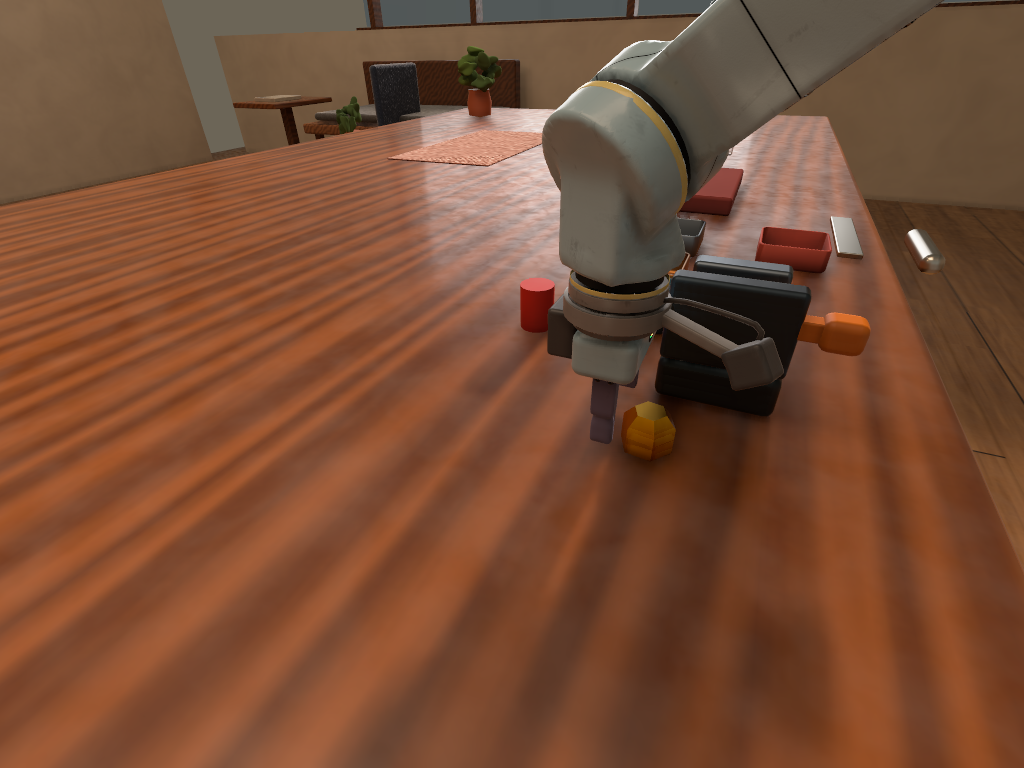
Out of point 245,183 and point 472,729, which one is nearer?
point 472,729

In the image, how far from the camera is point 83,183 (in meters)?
4.848

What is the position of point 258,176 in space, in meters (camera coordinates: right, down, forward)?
(-0.654, -0.535, 1.306)

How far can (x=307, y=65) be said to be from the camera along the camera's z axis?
5.374 m

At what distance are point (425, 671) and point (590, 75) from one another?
495.6 centimetres

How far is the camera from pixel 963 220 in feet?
11.293

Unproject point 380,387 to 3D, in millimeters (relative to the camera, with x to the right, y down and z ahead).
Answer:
(-125, 3, 482)

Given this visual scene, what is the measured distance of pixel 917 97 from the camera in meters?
3.531

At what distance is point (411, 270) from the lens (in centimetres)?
73.4

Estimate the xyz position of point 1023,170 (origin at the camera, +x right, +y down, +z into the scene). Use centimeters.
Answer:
(353.1, -147.4, 349.5)

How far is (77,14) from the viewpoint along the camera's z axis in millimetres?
4536

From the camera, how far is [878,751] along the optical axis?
0.229m

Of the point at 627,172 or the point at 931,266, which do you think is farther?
the point at 931,266

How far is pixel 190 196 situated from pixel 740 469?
1269 millimetres

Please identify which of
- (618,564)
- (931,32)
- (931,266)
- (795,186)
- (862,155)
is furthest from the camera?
(862,155)

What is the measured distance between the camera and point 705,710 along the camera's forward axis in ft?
0.801

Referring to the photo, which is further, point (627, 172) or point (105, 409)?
point (105, 409)

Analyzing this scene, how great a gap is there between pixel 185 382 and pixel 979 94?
16.112ft

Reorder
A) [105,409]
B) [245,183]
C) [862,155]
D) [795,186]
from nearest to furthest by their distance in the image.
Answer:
[105,409] → [795,186] → [245,183] → [862,155]

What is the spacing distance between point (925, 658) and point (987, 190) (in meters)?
4.881

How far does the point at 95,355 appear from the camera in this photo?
544 millimetres

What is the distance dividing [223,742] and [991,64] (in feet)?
16.445

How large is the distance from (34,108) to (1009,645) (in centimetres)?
656.9
